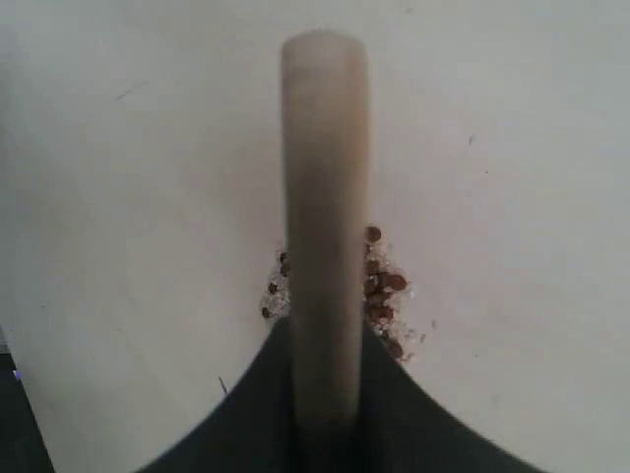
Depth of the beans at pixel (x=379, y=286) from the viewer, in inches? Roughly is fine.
about 9 inches

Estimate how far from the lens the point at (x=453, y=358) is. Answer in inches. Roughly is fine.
about 8 inches

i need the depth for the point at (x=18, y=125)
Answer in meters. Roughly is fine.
about 0.68 meters

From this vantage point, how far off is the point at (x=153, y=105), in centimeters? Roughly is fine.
about 43 centimeters

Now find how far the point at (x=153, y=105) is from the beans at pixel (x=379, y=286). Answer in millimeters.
about 290 millimeters

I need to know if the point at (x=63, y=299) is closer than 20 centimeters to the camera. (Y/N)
N

